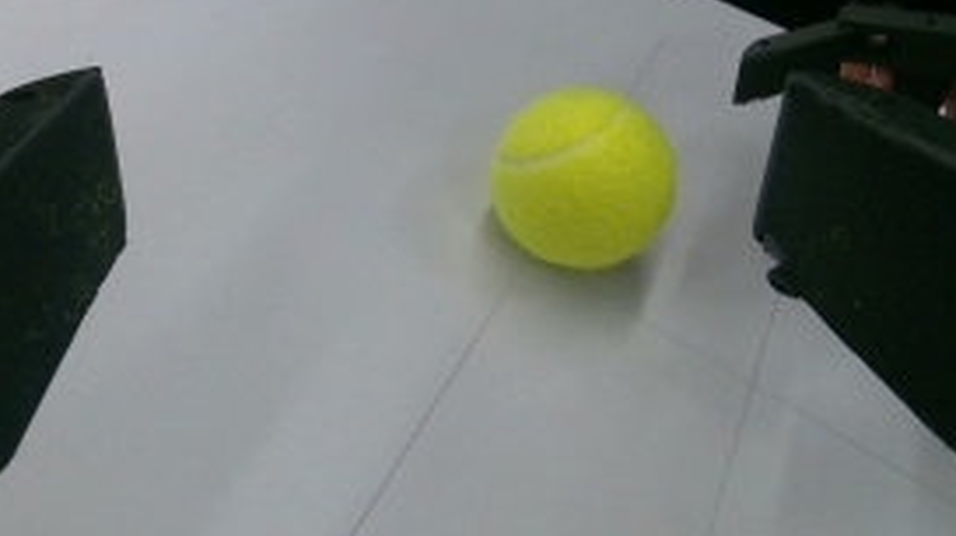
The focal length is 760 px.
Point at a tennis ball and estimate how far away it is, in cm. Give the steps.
Position in the image: (586, 155)
Edge pixels: (517, 112), (646, 241)
Apparent size = √((646 - 517)² + (241 - 112)²) = 182 px
True size ≈ 6.3 cm
Depth = focal length × true size / apparent size = 760 × 6.3 / 182 = 26.3 cm
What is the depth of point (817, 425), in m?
0.268
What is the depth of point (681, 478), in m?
0.246
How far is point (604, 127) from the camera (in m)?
0.257
